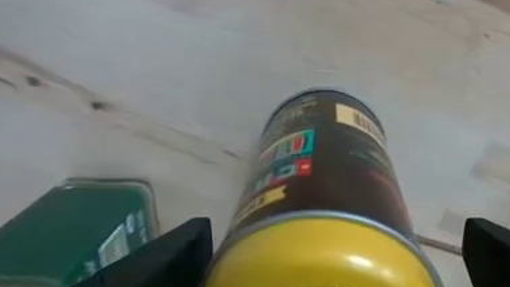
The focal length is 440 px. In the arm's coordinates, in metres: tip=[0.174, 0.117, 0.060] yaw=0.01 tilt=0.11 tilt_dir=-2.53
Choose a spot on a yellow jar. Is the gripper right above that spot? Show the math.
Yellow jar: pixel (325, 187)
Going straight down, the gripper lands at: (340, 236)
Error right in the picture ≈ -0.005 m
Error up in the picture ≈ 0.019 m
Picture right, in the arm's axes = (cos(yaw), sin(yaw)) = (cos(0.01), sin(0.01)) = (1.000, 0.010)
Picture up, in the arm's axes = (-sin(yaw), cos(yaw)) = (-0.010, 1.000)
Move = error right · picture right + error up · picture up = -0.005 · (1.000, 0.010) + 0.019 · (-0.010, 1.000) = (-0.005, 0.019) m
Goal = tip + move = (0.174, 0.117) + (-0.005, 0.019) = (0.169, 0.136) m
Length of the move = √((-0.005)² + 0.019²) = 0.01965 m
Lined up (within 0.02 m)? 0.01965 < 0.02, so yes
